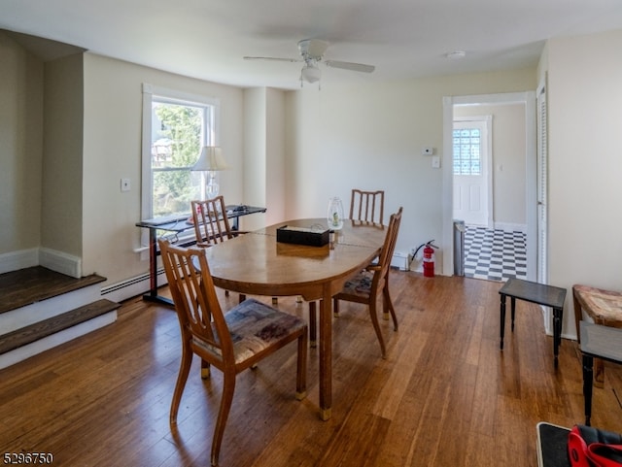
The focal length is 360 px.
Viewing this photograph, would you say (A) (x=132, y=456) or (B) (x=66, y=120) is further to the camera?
(B) (x=66, y=120)

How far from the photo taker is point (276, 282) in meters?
1.77

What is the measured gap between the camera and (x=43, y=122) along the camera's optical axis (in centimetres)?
342

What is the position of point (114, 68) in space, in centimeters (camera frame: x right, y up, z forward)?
(-182, 152, 335)

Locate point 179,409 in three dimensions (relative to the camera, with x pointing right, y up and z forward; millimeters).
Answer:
(-725, -969, 1998)

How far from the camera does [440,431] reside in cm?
183

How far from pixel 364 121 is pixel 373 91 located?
1.22ft

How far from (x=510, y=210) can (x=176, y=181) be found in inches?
228

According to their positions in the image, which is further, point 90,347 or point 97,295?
point 97,295

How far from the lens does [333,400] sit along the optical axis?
6.81ft

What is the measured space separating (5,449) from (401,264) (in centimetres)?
393

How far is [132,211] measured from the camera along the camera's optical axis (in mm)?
3662

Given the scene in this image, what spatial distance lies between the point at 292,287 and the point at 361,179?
323 centimetres

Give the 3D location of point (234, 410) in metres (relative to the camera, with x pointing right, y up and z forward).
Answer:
(-0.42, -0.97, 1.99)

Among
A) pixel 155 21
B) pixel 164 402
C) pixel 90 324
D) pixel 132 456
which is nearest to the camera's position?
pixel 132 456

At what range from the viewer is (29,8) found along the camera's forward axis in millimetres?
2240

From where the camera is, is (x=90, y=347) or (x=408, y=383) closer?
(x=408, y=383)

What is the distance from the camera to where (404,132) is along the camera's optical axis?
4.43 m

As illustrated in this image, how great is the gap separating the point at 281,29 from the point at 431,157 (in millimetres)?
2445

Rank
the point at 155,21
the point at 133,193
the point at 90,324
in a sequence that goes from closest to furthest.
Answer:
the point at 155,21 → the point at 90,324 → the point at 133,193

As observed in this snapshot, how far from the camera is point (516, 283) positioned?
2.70 m

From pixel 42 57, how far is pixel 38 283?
2.05 metres

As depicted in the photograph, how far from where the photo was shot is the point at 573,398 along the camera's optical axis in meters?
2.07
